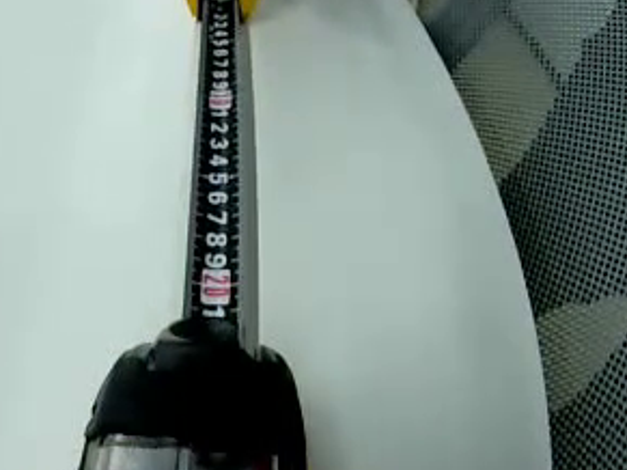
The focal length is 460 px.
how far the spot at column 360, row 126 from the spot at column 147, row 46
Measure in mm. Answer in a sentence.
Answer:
The actual distance between the spot at column 360, row 126 and the spot at column 147, row 46 is close to 142 mm.
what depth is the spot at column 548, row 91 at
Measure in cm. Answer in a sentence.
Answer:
The spot at column 548, row 91 appears at a camera distance of 24.6 cm.
